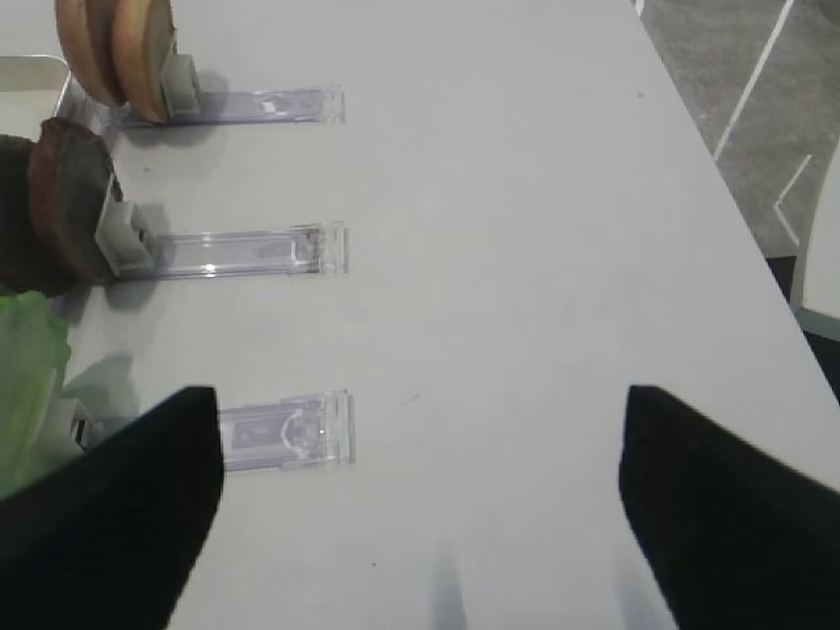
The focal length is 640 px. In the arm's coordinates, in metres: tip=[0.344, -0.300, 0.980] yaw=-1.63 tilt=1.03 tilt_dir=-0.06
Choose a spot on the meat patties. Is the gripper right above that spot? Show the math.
Meat patties: pixel (61, 198)
Where the gripper would land: (416, 621)
Gap right in the picture ≈ -0.160 m
Gap up in the picture ≈ 0.154 m
Picture right, in the arm's axes = (cos(yaw), sin(yaw)) = (cos(-1.63), sin(-1.63)) = (-0.059, -0.998)
Picture up, in the arm's axes = (-sin(yaw), cos(yaw)) = (0.998, -0.059)
Move = gap right × picture right + gap up × picture up = -0.160 × (-0.059, -0.998) + 0.154 × (0.998, -0.059) = (0.163, 0.151) m
Goal = tip + move = (0.344, -0.300) + (0.163, 0.151) = (0.507, -0.149) m
Distance to move = √(0.163² + 0.151²) = 0.222 m
Lined up (within 0.02 m)? 0.222 ≥ 0.02, so no
